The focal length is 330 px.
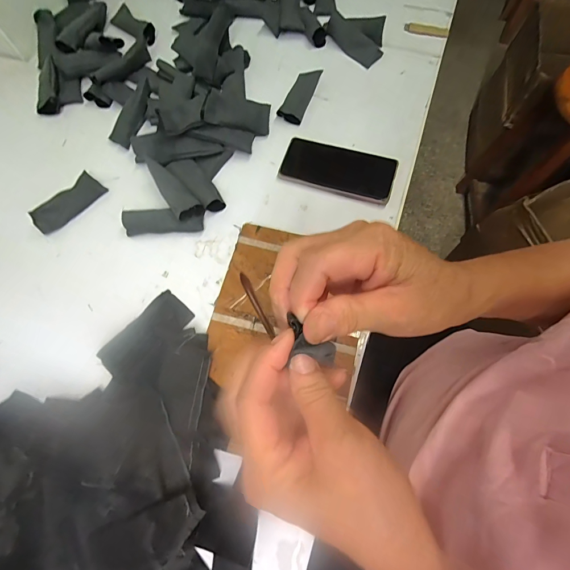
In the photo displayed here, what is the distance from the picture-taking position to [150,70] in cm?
56.4

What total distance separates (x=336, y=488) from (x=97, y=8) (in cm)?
81.8

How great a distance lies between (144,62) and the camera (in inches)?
21.94

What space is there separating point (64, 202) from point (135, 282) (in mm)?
165

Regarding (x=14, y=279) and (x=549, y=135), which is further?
(x=549, y=135)

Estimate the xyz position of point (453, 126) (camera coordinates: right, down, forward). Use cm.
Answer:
(76.7, -72.3, 149.6)

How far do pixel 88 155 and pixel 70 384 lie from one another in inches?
13.78

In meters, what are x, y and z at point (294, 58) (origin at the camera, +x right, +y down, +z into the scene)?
(0.017, -0.387, 0.564)

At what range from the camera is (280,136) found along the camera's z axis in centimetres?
51.4

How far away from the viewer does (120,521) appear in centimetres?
31.5

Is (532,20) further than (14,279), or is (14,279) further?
(532,20)

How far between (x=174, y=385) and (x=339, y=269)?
10.79 inches

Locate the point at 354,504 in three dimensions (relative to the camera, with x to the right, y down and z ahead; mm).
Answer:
(29, 93, 139)

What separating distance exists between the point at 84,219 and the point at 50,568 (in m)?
0.40

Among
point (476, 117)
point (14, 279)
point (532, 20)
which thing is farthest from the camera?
point (476, 117)

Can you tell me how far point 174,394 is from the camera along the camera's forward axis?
0.36 metres

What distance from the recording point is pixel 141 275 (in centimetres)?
43.6

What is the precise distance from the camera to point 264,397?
0.502ft

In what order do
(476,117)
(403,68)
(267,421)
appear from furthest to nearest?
(476,117), (403,68), (267,421)

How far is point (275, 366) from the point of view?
0.16m

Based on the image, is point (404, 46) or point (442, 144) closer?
point (404, 46)

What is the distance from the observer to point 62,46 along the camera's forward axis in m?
0.55

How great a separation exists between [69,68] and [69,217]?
27.7 centimetres
